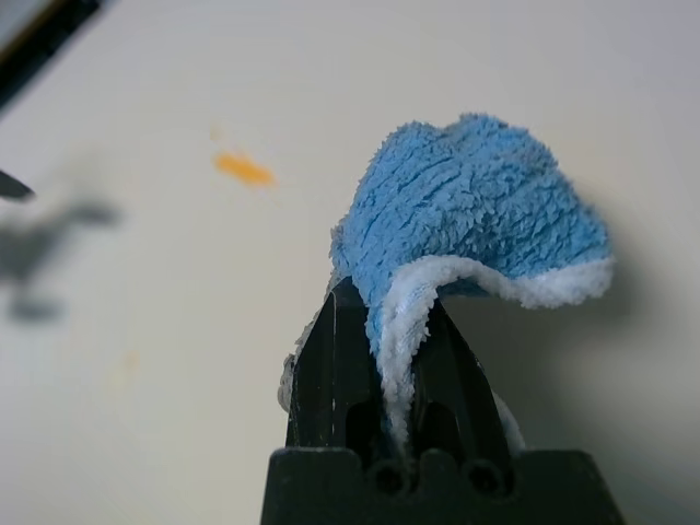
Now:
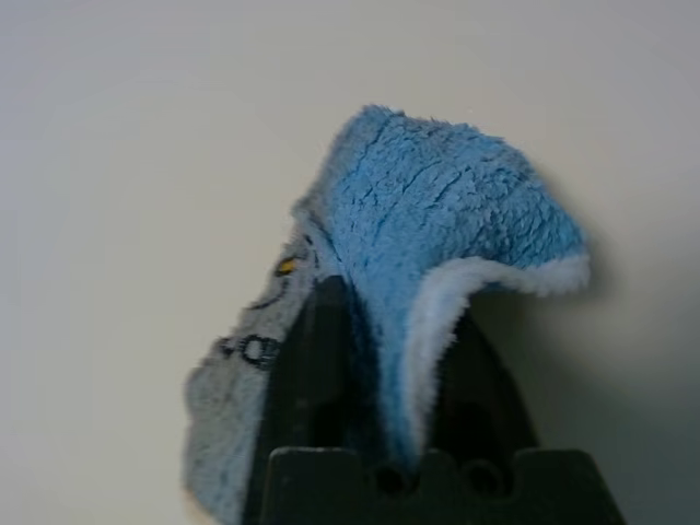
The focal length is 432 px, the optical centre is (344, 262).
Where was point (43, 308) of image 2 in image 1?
[195, 321]
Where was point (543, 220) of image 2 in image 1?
moved
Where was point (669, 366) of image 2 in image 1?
out of view
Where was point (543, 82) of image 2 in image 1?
out of view
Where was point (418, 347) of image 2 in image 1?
moved
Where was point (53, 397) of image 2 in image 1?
[194, 422]
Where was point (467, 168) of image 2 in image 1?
moved
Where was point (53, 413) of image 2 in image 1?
[192, 440]
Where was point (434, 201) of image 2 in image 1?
moved
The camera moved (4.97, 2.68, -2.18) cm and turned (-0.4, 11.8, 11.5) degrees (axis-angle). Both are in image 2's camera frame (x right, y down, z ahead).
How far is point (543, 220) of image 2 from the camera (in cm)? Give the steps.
Match in image 1: it moved, so can't triangulate
Depth by eye ≈ 11.3 cm
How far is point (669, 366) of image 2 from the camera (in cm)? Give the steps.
Match in image 1: out of view, so can't triangulate
Depth by eye ≈ 12.5 cm
